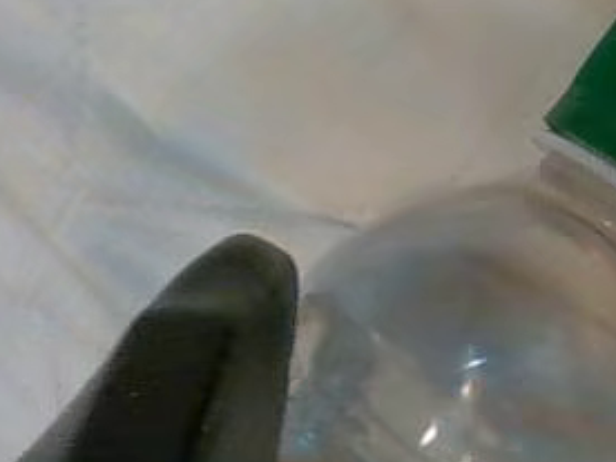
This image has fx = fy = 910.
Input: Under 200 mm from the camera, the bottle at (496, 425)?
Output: Yes.
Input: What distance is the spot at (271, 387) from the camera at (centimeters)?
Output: About 8.5 cm.
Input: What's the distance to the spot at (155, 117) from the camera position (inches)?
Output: About 6.0 in.
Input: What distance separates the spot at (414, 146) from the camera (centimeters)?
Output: About 12.2 cm.
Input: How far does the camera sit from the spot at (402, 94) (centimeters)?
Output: About 12.3 cm.
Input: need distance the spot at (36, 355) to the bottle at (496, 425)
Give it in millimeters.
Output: About 99 mm.
